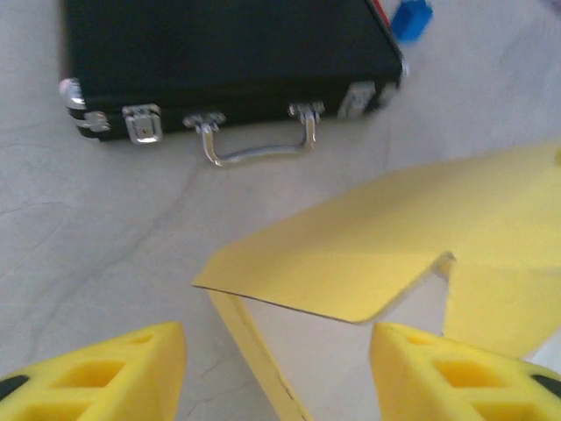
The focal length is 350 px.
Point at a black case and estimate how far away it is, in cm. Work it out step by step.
Pixel: (213, 63)
Edge pixels: (62, 73), (401, 73)
Apparent size = 401 - 62 = 339 px
True size ≈ 27.9 cm
Distance from the camera = focal length * true size / apparent size = 350 * 27.9 / 339 = 28.8 cm
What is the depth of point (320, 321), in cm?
26.8
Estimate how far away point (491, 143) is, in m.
0.389
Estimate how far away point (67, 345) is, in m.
0.229
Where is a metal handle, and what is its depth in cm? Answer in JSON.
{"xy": [205, 124], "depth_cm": 28.9}
